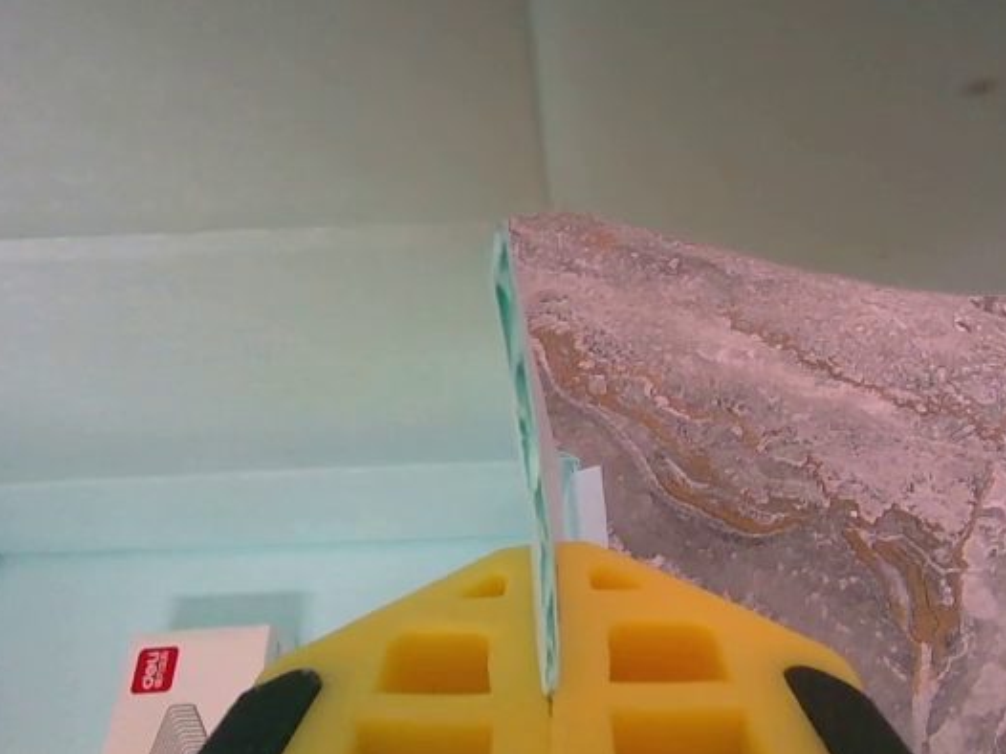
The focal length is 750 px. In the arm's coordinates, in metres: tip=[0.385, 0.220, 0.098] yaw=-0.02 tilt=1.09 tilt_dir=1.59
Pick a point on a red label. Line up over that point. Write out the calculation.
Red label: at (155, 670)
Going straight down, the gripper lands at: (582, 698)
Offset right in the image ≈ -0.088 m
Offset up in the image ≈ 0.005 m
Image right, in the arm's axes = (cos(yaw), sin(yaw)) = (cos(-0.02), sin(-0.02)) = (1.000, -0.020)
Image up, in the arm's axes = (-sin(yaw), cos(yaw)) = (0.020, 1.000)
Move = offset right * image right + offset up * image up = -0.088 * (1.000, -0.020) + 0.005 * (0.020, 1.000) = (-0.088, 0.007) m
New position = tip + move = (0.385, 0.220) + (-0.088, 0.007) = (0.297, 0.227) m
Distance to move = sqrt((-0.088)^2 + 0.007^2) = 0.088 m
Lined up before moving (within 0.02 m)? 0.088 >= 0.02, so no
